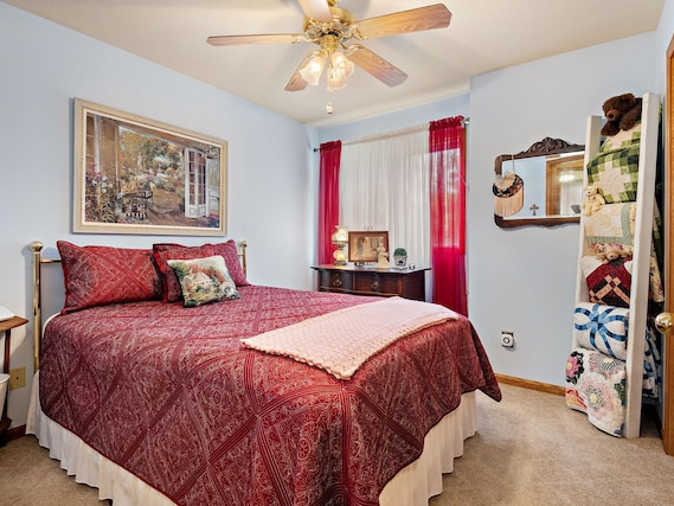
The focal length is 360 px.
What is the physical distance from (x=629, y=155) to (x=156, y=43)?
126 inches

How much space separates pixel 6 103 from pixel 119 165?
65 centimetres

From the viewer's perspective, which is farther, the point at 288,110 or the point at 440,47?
the point at 288,110

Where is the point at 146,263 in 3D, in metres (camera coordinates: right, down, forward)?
(-1.27, 0.07, 2.40)

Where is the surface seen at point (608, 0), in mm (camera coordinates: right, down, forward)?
(1557, -1448, 2049)

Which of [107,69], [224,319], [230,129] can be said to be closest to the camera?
[224,319]

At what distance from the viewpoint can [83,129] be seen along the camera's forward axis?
2.38 meters

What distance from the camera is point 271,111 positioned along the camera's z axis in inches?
150

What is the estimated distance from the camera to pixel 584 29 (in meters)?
2.34

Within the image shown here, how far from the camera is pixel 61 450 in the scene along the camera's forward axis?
5.93 ft

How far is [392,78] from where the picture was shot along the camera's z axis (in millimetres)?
2324

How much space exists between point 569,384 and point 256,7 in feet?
10.3

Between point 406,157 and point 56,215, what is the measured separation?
3.00 m

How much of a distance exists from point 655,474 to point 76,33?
164 inches

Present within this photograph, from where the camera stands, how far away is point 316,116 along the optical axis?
13.2ft

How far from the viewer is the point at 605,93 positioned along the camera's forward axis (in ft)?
8.25

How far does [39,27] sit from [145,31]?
23.1 inches

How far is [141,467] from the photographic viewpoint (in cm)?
138

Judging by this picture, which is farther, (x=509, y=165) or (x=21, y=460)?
(x=509, y=165)

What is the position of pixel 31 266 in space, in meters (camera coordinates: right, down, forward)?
(-1.86, 0.08, 2.19)

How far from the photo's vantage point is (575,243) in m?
2.61

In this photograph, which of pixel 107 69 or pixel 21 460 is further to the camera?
pixel 107 69

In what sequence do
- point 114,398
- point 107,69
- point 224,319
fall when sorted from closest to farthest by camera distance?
point 114,398
point 224,319
point 107,69
